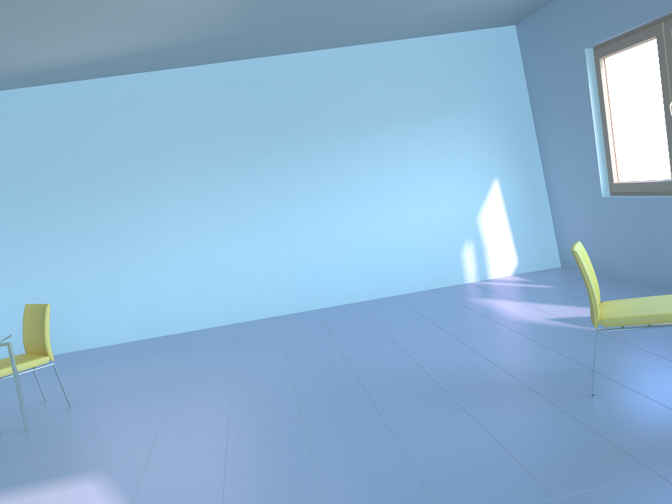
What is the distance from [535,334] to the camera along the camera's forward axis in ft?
13.8

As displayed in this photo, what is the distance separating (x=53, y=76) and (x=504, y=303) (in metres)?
4.38

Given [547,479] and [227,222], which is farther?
[227,222]

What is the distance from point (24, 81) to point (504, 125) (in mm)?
4544

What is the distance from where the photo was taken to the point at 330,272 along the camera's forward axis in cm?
626

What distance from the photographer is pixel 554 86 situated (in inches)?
234

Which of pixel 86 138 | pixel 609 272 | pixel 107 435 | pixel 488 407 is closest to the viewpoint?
pixel 488 407

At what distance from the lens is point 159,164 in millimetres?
6037

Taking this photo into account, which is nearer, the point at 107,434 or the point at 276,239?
the point at 107,434

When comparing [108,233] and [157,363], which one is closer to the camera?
[157,363]

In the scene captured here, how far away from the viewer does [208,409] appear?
3763 millimetres

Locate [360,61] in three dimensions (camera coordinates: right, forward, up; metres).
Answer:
(0.24, 6.31, 1.89)

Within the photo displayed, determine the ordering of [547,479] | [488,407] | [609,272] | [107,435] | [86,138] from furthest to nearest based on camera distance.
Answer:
[86,138], [609,272], [107,435], [488,407], [547,479]

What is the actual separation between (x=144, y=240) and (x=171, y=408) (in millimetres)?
2551

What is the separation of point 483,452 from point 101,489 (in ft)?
5.57

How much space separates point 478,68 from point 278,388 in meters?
4.10

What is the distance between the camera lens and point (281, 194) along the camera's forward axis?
6160 mm

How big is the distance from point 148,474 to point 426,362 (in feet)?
5.86

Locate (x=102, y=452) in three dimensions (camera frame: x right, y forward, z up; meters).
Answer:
(-1.21, 3.36, -1.04)

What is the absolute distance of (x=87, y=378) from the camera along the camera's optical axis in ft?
16.3

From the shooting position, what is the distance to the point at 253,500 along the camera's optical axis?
101 inches

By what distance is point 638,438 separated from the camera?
8.35 ft

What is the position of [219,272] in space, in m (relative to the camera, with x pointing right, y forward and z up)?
(-1.12, 6.17, -0.19)
